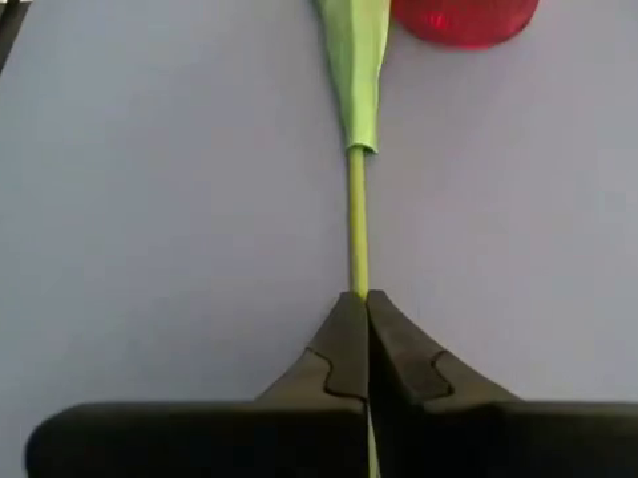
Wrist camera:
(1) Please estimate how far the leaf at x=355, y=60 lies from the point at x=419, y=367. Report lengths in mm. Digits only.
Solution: 99
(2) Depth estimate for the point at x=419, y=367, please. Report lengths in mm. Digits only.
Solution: 68
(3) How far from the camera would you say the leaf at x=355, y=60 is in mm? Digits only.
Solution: 132
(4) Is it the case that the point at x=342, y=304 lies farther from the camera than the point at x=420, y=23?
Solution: no
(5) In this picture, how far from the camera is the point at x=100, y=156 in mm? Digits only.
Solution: 134
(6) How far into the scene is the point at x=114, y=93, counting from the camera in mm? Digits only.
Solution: 143
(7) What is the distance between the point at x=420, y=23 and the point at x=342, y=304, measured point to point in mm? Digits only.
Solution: 101
